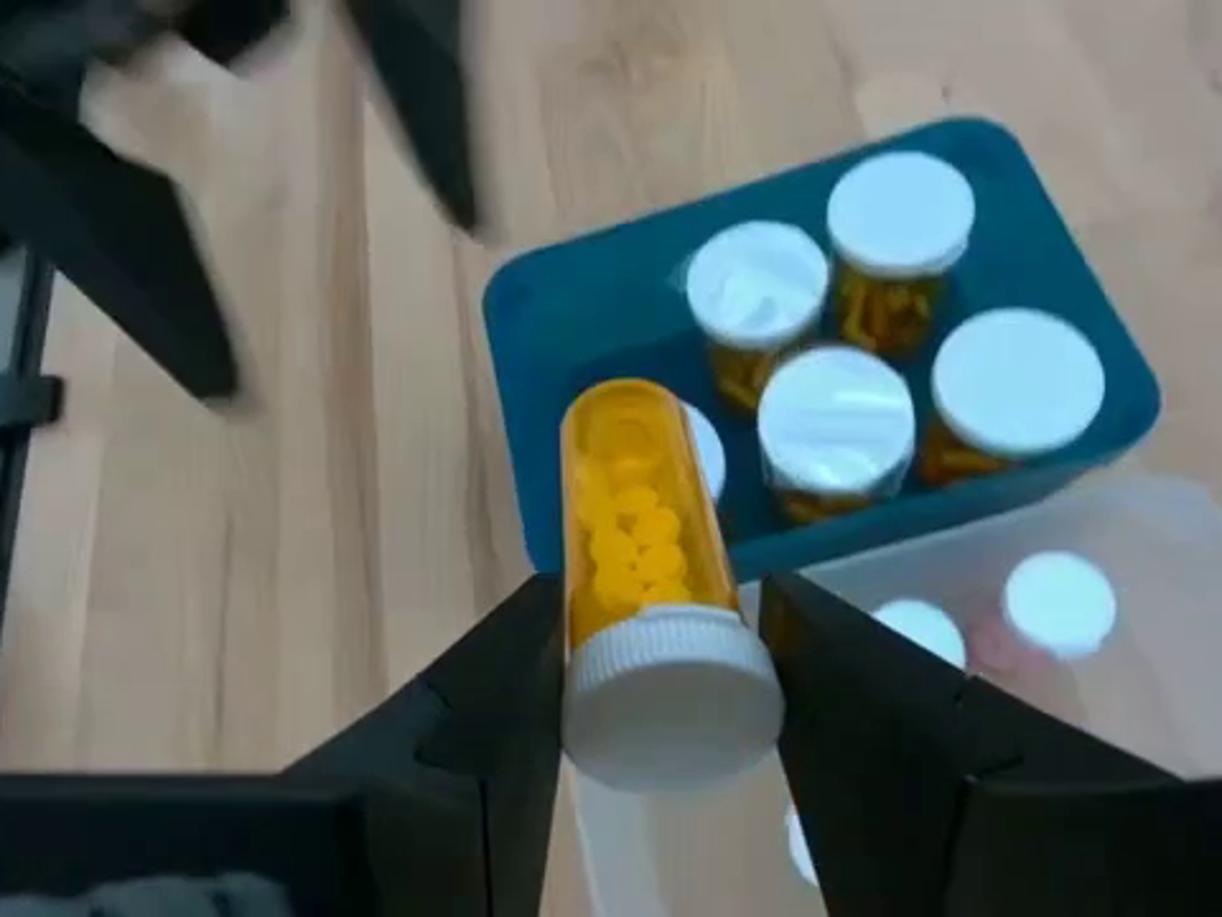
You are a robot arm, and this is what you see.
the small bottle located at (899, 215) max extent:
68 mm.
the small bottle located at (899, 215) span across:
37 mm.
